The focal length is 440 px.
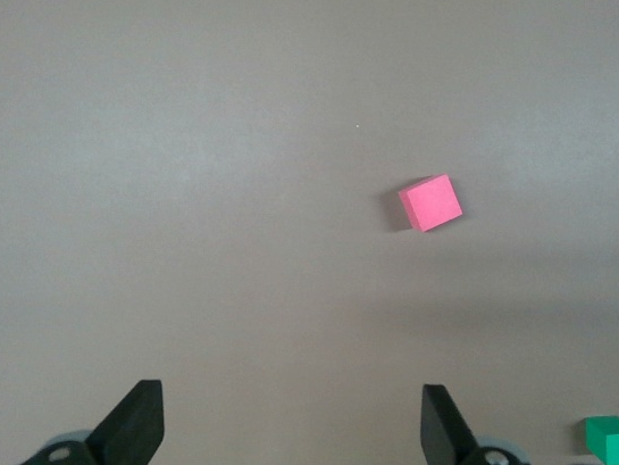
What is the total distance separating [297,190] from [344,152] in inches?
3.46

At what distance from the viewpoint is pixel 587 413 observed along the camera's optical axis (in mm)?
665

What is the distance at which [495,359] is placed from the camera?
0.661 m

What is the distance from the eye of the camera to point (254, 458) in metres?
0.684

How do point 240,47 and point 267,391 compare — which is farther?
point 267,391

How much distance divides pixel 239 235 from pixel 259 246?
0.110ft

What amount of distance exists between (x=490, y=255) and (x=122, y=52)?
609 millimetres

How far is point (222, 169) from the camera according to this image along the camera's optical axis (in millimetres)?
646

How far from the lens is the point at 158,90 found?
0.638m

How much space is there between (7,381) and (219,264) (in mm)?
383

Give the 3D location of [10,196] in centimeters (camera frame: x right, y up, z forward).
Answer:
(-44.1, 5.3, 65.7)

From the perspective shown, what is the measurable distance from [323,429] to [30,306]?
486 millimetres

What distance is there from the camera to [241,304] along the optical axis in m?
0.663

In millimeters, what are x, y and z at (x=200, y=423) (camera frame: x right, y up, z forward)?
(-170, -298, 681)

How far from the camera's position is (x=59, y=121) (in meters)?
0.646

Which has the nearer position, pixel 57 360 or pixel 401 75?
pixel 401 75

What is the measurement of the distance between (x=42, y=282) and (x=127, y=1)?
1.404 ft

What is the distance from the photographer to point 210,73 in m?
0.634

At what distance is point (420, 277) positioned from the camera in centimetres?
65.3

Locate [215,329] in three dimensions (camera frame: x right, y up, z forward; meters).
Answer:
(-0.142, -0.147, 0.667)

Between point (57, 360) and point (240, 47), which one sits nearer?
point (240, 47)
